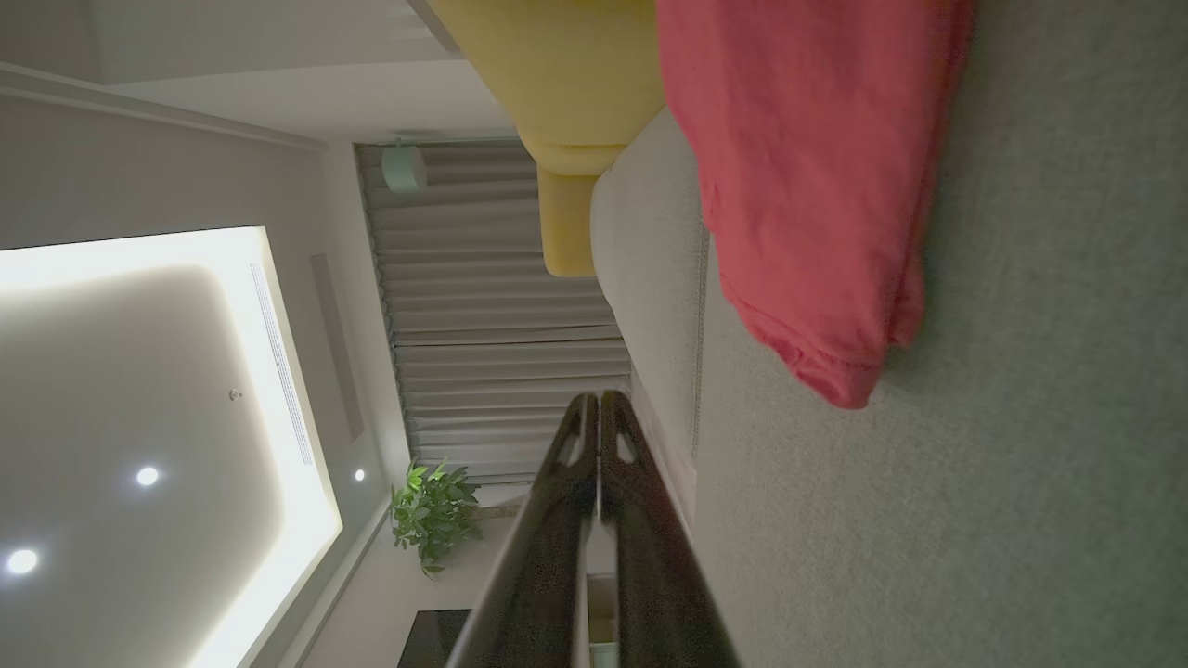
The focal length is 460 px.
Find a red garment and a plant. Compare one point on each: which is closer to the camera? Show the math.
Red garment: at (810, 84), depth ≈ 15.0 cm
Plant: at (434, 504), depth ≈ 342.8 cm
Comparison: 15.0 < 342.8
Closer to the camera: red garment
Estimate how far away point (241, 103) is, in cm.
197.8
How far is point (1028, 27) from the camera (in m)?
0.106
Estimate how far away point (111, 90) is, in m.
1.578
